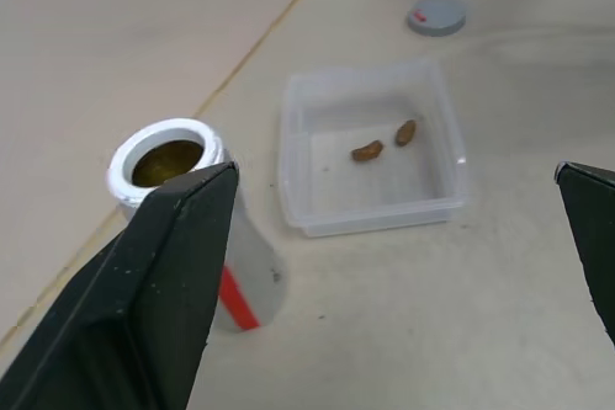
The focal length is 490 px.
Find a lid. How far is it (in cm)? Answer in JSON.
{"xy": [438, 15], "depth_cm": 39.9}
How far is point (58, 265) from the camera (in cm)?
27.6
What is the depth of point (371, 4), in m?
0.43
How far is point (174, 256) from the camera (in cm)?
6.9
